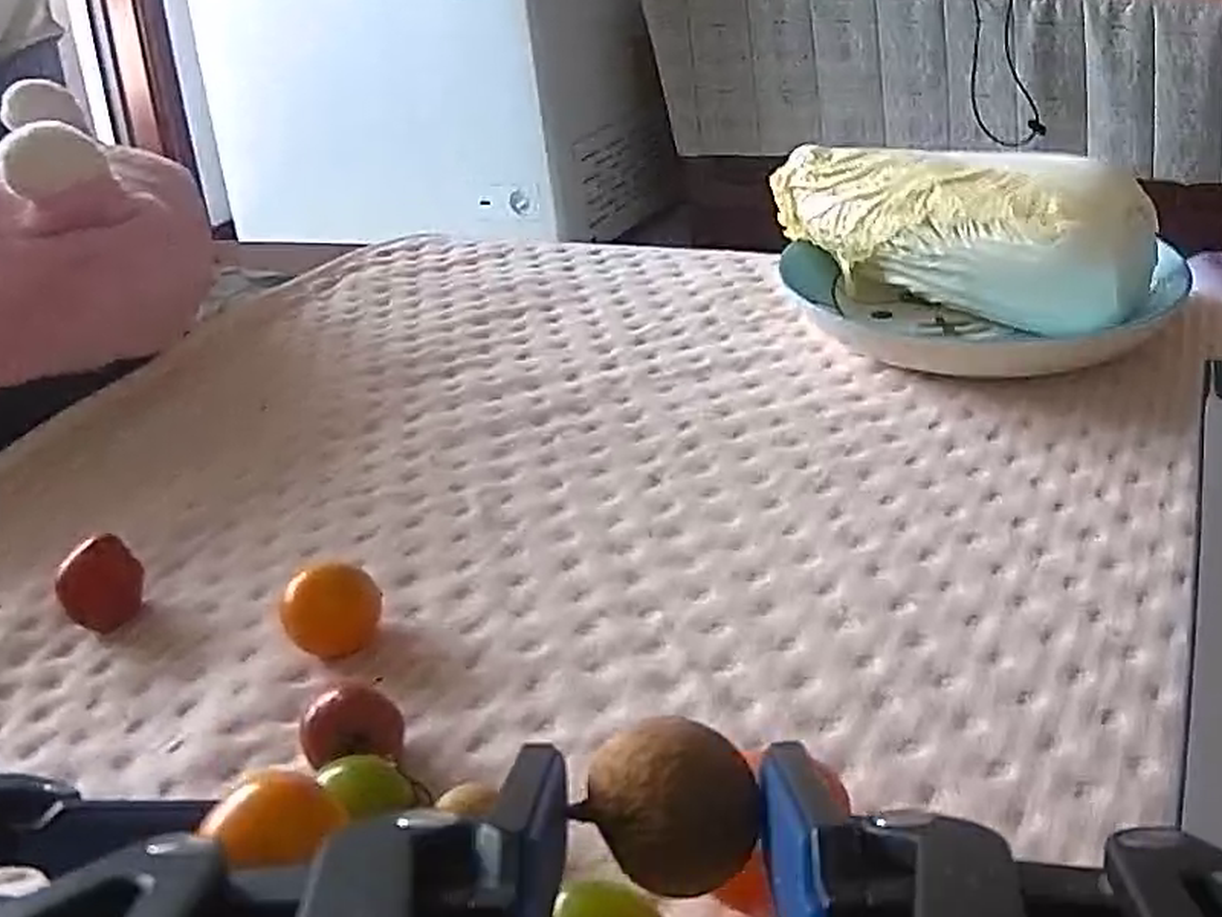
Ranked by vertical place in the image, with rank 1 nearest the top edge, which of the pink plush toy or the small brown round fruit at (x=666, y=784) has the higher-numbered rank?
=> the small brown round fruit
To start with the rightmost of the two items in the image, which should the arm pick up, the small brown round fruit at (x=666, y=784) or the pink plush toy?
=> the small brown round fruit
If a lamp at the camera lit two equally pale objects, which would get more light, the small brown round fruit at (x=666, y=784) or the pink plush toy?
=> the small brown round fruit
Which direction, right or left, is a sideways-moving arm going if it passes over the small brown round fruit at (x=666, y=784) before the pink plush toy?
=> left
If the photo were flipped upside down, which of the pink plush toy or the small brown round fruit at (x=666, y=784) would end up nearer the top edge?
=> the small brown round fruit
